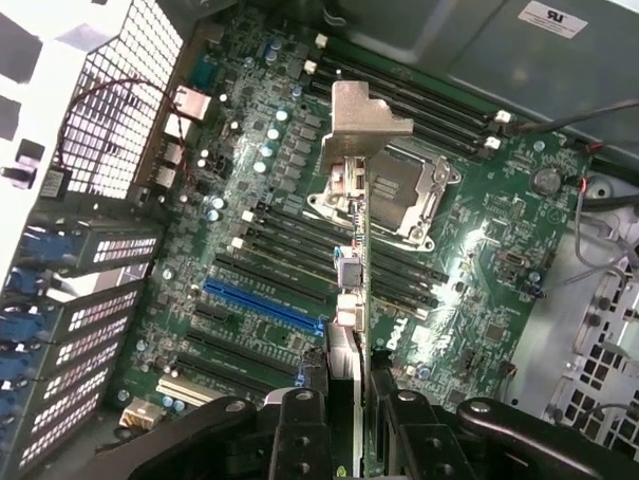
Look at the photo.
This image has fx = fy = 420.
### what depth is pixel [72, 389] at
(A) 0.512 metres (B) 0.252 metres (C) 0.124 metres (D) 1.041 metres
B

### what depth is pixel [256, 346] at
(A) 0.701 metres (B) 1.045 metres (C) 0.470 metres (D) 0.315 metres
D

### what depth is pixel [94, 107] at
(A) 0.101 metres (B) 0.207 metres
B

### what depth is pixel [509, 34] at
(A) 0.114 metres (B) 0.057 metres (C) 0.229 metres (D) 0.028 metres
C

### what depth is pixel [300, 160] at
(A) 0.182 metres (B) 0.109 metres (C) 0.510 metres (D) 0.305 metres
D

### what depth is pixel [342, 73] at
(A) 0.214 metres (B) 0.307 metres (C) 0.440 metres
B

